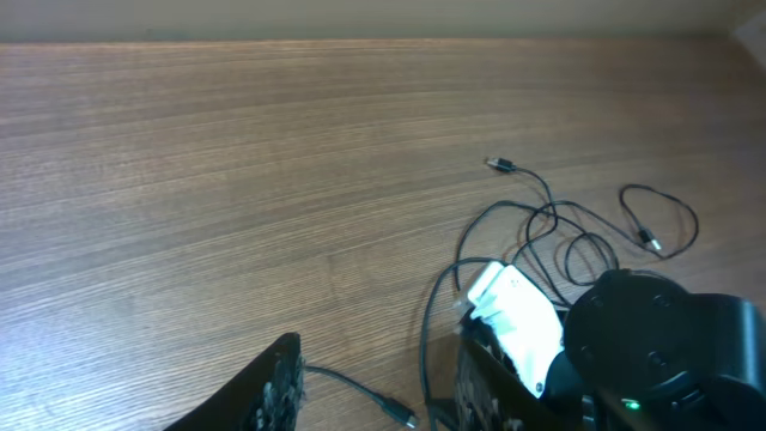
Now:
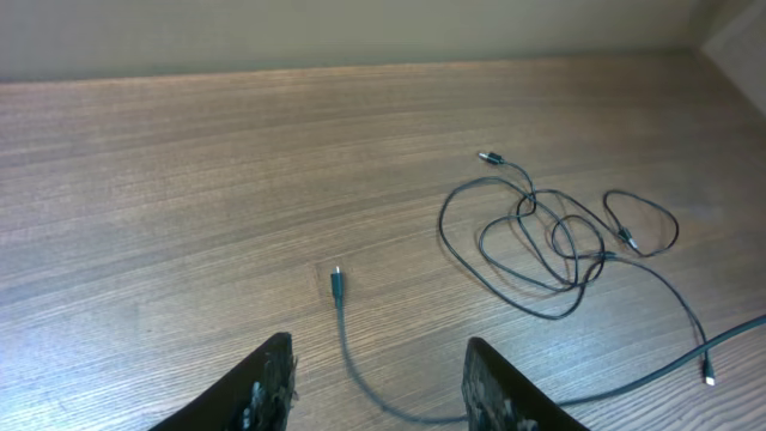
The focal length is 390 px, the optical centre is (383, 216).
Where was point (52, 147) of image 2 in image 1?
[35, 119]
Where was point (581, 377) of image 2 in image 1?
hidden
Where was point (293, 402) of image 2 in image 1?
[302, 403]
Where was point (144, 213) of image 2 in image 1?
[139, 196]
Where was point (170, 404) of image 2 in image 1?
[169, 409]
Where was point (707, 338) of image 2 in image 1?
hidden
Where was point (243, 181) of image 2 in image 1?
[249, 162]
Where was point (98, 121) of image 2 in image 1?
[88, 90]
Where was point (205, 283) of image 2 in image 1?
[207, 275]
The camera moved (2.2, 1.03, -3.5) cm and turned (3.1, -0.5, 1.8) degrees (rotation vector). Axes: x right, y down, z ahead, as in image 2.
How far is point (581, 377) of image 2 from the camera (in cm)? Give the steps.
Same point in image 1: hidden, so can't triangulate
Depth ≈ 41.4 cm
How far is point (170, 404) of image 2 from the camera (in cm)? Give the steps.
Same point in image 1: (169, 409)
Lens distortion: small
Corrected for the turn = (169, 409) rotated by (-3.1, 0.5, -1.8) degrees = (174, 442)
Disparity in y = 442 - 404 = 38 px
Pixels from centre = 442 - 216 = 226 px
Depth = (focal length × move down - pixels from centre × move ahead) / disparity = (390 × 1.03 - 226 × (-3.5)) / 38 = (401.7 - (-791)) / 38 = 1192.7 / 38 = 31.4 cm
